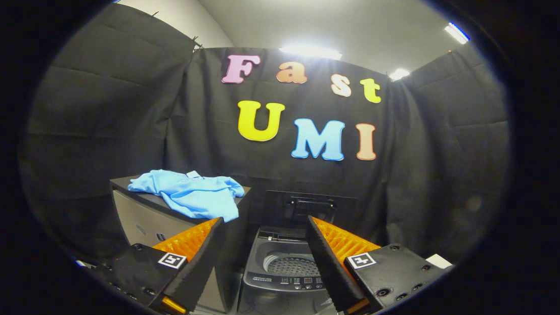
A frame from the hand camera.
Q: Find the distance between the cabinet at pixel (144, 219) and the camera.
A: Measured from the camera, the cabinet at pixel (144, 219) is 27.6 centimetres away.
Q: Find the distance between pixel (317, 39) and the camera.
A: Measured from the camera, pixel (317, 39) is 200.5 centimetres away.
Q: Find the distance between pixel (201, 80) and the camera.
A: Measured from the camera, pixel (201, 80) is 98.3 centimetres away.
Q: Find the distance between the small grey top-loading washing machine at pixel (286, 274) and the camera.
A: Measured from the camera, the small grey top-loading washing machine at pixel (286, 274) is 33.3 centimetres away.
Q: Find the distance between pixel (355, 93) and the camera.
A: Measured from the camera, pixel (355, 93) is 111.4 centimetres away.
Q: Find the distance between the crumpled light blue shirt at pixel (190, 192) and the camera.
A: Measured from the camera, the crumpled light blue shirt at pixel (190, 192) is 32.4 centimetres away.
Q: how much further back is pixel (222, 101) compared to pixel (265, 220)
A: The extra depth of pixel (222, 101) over pixel (265, 220) is 42.3 centimetres.
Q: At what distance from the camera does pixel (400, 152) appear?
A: Pixel (400, 152) lies at roughly 95.6 centimetres from the camera.
